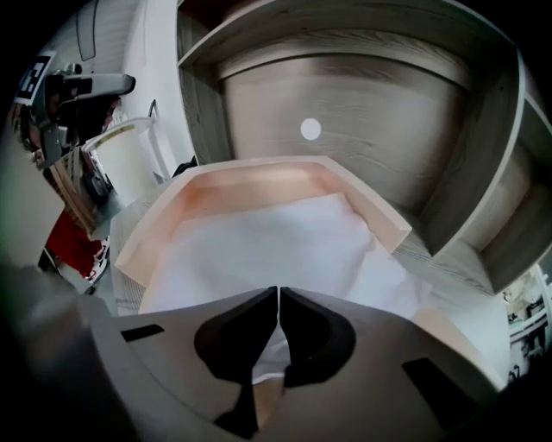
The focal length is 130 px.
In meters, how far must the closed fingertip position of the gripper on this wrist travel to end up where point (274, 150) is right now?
0.353

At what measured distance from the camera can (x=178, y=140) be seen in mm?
633

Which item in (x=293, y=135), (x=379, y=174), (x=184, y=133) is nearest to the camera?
(x=379, y=174)

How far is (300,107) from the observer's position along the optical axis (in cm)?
23.4

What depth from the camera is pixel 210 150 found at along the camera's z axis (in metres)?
0.380

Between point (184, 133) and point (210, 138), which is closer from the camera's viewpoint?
point (210, 138)

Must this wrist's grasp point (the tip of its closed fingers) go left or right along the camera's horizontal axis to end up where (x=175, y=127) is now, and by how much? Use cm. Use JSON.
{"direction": "left", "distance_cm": 60.9}

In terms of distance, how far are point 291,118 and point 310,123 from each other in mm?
50

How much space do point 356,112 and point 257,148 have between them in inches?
11.30

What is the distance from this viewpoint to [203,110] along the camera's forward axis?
29.3 cm

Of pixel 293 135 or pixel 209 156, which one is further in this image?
pixel 209 156

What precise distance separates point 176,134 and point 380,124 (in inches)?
39.59

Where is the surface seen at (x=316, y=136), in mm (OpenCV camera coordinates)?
(92, -198, 261)

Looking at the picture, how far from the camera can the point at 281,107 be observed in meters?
0.254

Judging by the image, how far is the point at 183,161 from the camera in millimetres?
752

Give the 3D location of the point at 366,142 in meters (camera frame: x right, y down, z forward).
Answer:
(0.182, -0.162, 0.208)

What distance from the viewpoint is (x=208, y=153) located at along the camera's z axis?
0.377 meters

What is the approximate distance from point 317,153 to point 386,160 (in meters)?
0.154

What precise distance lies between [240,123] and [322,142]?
0.874 feet

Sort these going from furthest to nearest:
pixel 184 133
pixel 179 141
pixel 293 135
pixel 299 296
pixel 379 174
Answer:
pixel 179 141 > pixel 184 133 > pixel 293 135 > pixel 379 174 > pixel 299 296

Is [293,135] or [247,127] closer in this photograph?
[293,135]

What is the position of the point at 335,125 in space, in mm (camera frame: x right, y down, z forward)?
(124, -204, 222)

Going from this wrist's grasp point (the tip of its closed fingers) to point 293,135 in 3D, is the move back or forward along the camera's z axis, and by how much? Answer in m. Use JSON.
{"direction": "forward", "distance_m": 0.182}

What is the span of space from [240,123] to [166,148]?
102.0 centimetres

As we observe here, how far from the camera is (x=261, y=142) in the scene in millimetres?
350

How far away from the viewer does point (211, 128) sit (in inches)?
13.58

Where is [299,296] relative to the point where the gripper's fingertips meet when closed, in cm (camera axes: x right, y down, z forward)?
(2.3, -0.1, -2.2)
